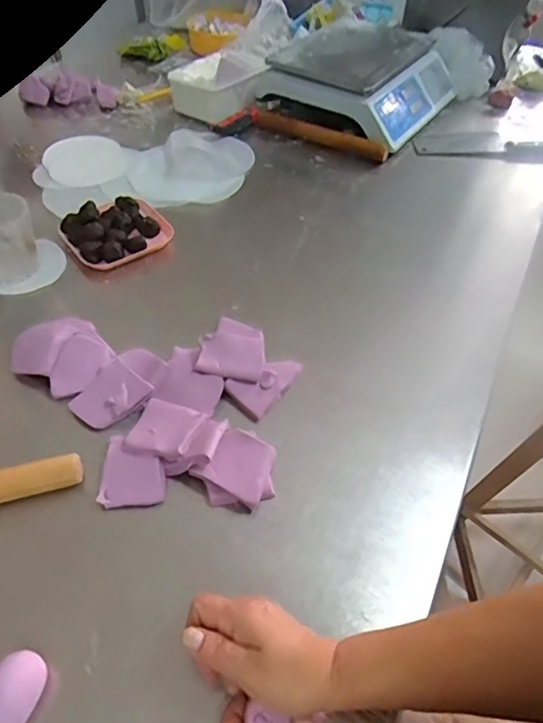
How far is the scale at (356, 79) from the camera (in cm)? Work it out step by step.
Endpoints: (287, 44), (443, 109)
Physical span ≈ 36.2 cm
Span in the image = √((443 - 287)² + (109 - 44)²) = 169 px
Focal length ≈ 520 px
Distance from the camera = focal length · physical span / span in the image = 520 · 36.2 / 169 = 111.4 cm
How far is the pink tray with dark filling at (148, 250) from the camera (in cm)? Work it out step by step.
Endpoints: (72, 253), (162, 215)
Physical span ≈ 14.9 cm
Span in the image = √((162 - 72)² + (253 - 215)²) = 98 px
Distance from the camera = focal length · physical span / span in the image = 520 · 14.9 / 98 = 79.1 cm
